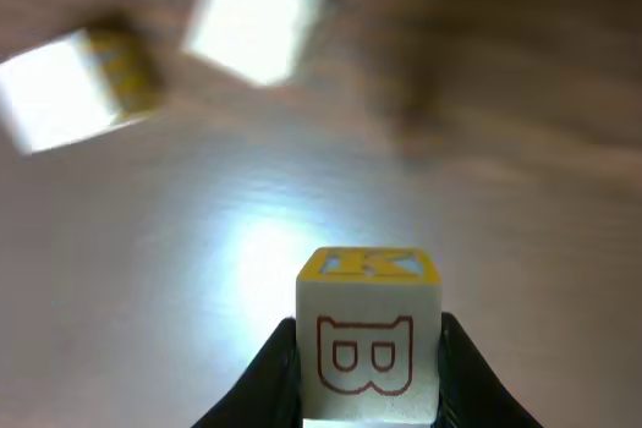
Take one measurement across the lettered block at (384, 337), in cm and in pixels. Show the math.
Actual size ~ 2.8 cm
Opposite edges: (296, 337), (438, 337)
Size in the image = 438 - 296 = 142 px
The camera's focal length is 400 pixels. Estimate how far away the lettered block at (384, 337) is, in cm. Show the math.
Depth = focal length * actual size / size in the image = 400 * 2.8 / 142 = 7.9 cm
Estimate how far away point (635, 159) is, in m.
0.160
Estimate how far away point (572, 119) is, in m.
0.156
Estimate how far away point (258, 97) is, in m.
0.159
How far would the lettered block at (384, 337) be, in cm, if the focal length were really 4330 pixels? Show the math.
Depth = focal length * actual size / size in the image = 4330 * 2.8 / 142 = 85.4 cm
